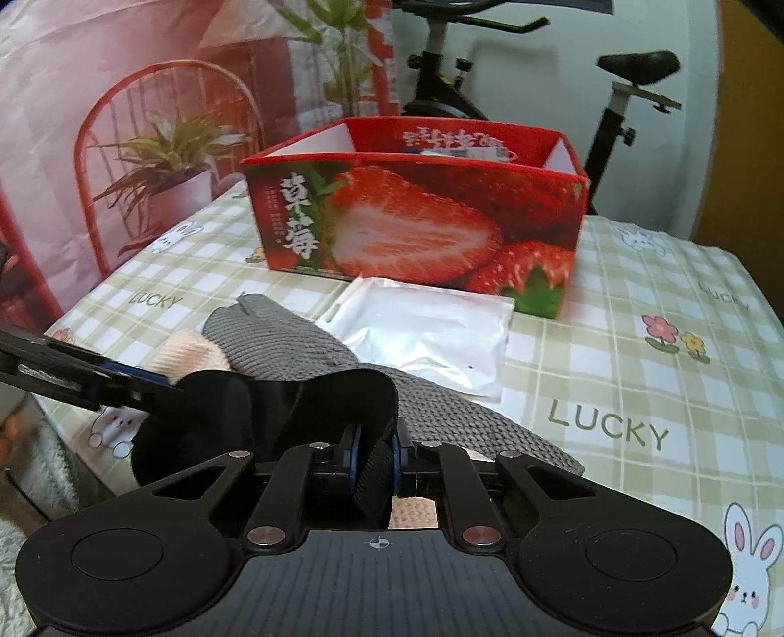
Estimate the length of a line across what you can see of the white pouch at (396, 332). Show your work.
Actual size ≈ 15.8 cm
Edges: (317, 320), (505, 349)
Size in the image = √((505 − 317)² + (349 − 320)²) = 190 px
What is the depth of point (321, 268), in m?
0.361
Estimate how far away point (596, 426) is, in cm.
20.8
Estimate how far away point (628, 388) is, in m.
0.227
